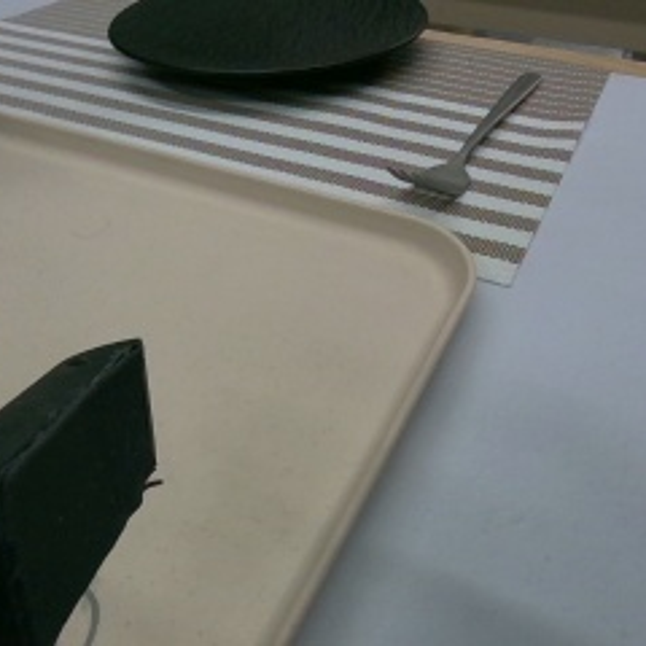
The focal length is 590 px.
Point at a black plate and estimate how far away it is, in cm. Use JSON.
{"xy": [230, 39], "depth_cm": 39.1}
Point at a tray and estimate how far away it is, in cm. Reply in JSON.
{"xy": [6, 240], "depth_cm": 23.4}
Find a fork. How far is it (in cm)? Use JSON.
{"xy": [442, 181], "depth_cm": 26.5}
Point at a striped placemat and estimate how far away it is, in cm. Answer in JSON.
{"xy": [36, 63], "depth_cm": 38.8}
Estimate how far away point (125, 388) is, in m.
0.08
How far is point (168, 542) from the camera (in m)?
0.14
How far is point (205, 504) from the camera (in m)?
0.15
